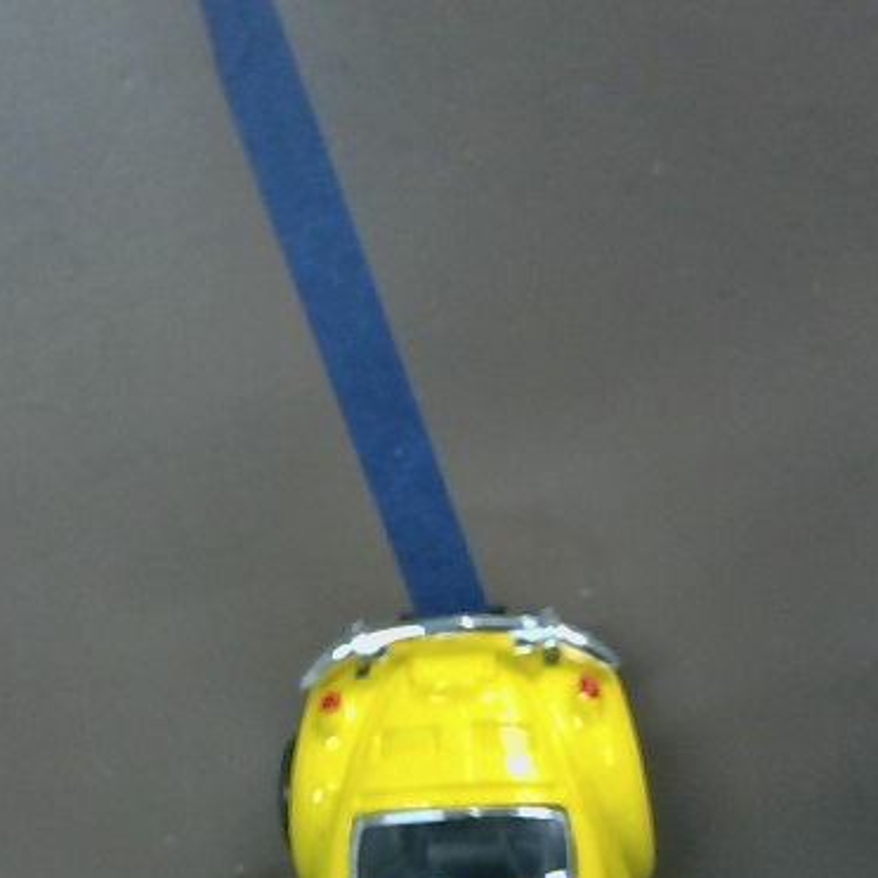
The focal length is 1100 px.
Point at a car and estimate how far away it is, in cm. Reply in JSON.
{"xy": [470, 815], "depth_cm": 12.8}
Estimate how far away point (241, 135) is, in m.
0.142
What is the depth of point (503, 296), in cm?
14.3
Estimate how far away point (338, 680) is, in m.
0.146
